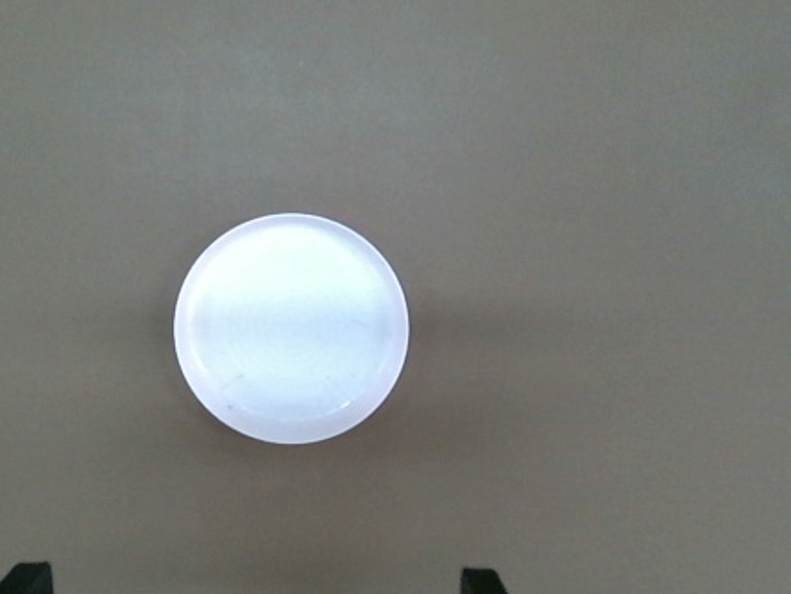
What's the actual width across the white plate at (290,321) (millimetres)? 183 millimetres
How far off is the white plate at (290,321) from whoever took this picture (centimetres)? 55.0 centimetres
